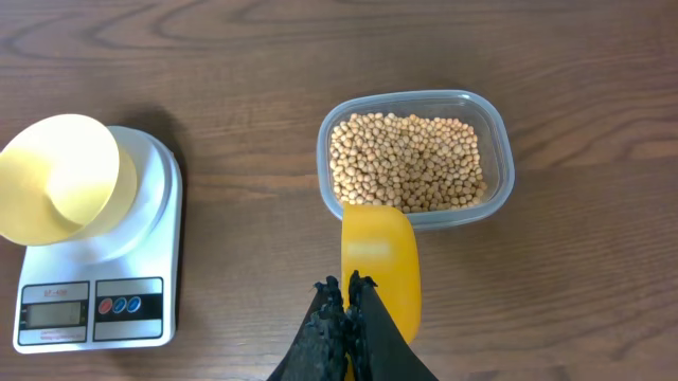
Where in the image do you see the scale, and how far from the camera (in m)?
(96,308), 0.321 m

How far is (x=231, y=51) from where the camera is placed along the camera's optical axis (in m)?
0.42

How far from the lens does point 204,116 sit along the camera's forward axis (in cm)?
39.6

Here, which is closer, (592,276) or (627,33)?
(592,276)

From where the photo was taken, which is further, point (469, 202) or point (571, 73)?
point (571, 73)

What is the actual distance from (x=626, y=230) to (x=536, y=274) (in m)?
0.10

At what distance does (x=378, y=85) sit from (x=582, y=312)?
0.30 metres

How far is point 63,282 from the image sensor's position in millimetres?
328

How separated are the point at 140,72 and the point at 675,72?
0.62m

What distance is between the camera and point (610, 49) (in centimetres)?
39.4

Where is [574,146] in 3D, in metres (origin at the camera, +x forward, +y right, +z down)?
(0.358, 0.252, -0.044)

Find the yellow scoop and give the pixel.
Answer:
(384, 246)

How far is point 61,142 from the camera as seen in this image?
0.32m

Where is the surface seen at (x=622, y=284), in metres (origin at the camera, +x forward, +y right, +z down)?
(0.314, 0.264, 0.088)

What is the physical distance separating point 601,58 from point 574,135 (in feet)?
0.36

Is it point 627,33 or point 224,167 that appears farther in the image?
point 627,33

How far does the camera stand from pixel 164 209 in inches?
13.28

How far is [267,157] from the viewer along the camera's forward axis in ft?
1.23

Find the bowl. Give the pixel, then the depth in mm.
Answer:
(58,175), 331 mm

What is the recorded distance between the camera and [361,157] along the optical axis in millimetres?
295
